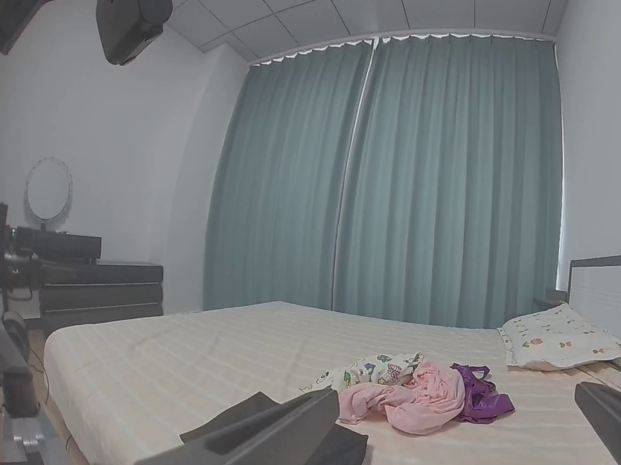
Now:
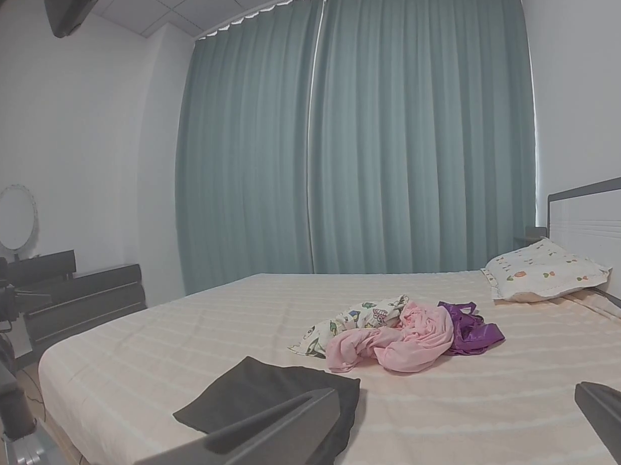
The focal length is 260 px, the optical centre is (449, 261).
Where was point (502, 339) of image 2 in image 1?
[512, 410]
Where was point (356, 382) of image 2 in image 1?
[364, 437]
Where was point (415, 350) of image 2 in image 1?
[425, 413]
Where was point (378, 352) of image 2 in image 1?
[389, 410]
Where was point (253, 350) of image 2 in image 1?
[265, 385]
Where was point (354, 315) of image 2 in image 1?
[369, 369]
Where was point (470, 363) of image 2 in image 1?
[477, 432]
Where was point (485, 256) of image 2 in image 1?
[503, 314]
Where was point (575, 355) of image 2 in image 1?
[583, 433]
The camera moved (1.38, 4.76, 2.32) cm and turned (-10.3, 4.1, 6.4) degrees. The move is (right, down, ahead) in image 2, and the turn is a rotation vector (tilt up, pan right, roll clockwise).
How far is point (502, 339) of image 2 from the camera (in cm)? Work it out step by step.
Match in image 1: (512, 410)
Lens distortion: too large to triangulate
Depth by eye ≈ 64.6 cm
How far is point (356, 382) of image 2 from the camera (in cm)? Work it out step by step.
Match in image 1: (364, 437)
Lens distortion: too large to triangulate
Depth by eye ≈ 43.0 cm
